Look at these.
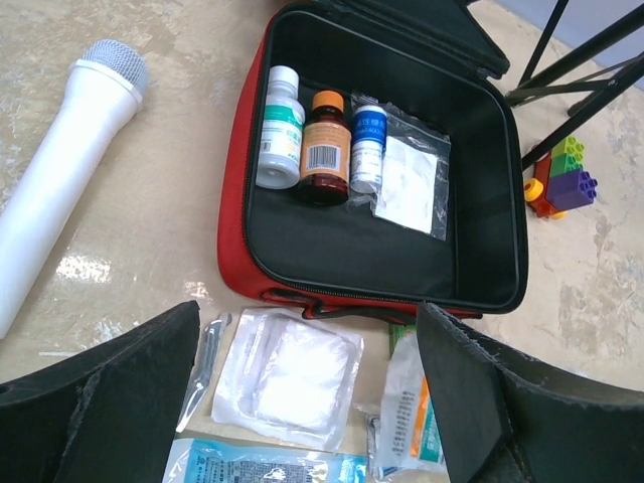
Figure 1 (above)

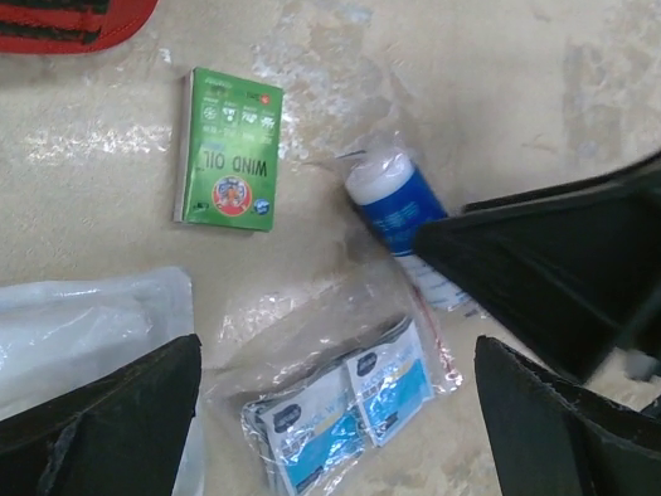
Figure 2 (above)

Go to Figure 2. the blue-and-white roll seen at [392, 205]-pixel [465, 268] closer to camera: pixel [465, 268]
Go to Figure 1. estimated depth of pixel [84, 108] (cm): 26.0
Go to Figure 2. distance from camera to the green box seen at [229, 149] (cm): 18.8
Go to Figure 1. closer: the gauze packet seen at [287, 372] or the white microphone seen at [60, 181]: white microphone
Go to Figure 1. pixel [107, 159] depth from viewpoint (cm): 29.5
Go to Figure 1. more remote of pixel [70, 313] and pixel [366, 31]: pixel [366, 31]
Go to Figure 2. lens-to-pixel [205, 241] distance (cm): 20.2
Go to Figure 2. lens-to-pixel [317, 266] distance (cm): 22.9
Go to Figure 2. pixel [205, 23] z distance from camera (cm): 19.9
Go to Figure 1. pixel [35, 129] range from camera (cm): 27.9
